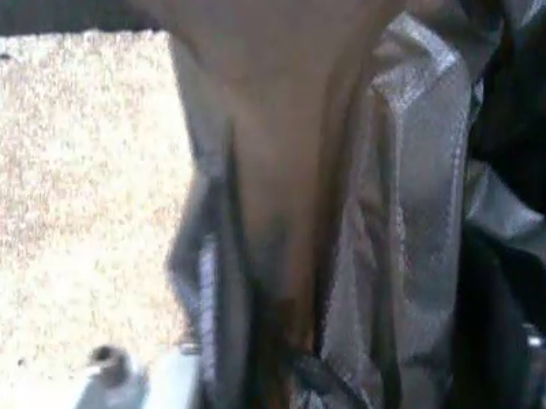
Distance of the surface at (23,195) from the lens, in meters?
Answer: 0.355 m
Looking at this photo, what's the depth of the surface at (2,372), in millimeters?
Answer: 310 mm
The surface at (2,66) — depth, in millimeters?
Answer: 393 mm
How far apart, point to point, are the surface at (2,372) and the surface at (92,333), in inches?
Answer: 2.3 in
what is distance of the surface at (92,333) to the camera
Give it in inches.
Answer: 12.5 in
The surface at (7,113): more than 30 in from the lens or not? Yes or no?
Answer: no
